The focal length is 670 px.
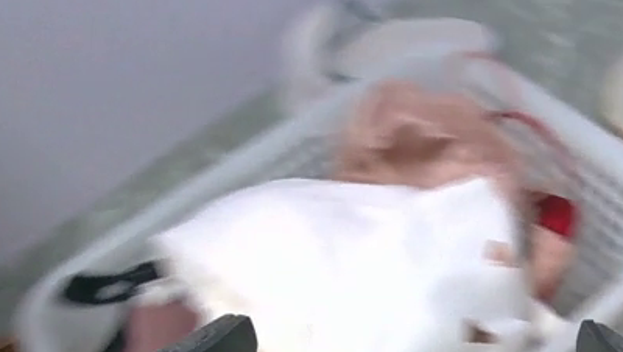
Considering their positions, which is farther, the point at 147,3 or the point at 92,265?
the point at 147,3

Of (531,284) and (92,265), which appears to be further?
(92,265)

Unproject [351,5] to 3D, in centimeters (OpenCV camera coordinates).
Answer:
(4.0, -15.5, 64.2)

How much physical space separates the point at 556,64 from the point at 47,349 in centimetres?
46.5

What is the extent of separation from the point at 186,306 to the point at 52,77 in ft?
1.003

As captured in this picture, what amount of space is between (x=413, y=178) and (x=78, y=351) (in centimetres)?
24.0

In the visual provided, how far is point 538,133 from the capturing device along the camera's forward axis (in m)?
0.419

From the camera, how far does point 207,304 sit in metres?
0.378

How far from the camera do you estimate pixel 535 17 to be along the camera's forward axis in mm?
653

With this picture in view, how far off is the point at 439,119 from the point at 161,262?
20.9 centimetres

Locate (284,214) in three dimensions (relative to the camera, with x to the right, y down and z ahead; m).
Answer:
(-0.014, 0.022, 0.394)

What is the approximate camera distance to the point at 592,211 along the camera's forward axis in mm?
402

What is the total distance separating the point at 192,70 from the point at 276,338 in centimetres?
38.8

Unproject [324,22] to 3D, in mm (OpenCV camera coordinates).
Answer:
(14, -128, 592)

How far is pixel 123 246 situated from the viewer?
1.518 ft

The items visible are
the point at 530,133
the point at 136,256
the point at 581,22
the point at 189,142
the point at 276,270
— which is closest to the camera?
the point at 276,270

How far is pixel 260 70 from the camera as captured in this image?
28.11 inches

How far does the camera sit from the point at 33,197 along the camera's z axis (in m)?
0.658

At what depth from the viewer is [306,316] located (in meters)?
0.351

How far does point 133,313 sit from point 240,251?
2.95 inches

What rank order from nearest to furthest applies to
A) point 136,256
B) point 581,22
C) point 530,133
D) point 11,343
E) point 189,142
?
point 530,133, point 136,256, point 11,343, point 581,22, point 189,142

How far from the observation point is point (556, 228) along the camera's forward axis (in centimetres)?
38.5

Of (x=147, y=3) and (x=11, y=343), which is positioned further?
(x=147, y=3)
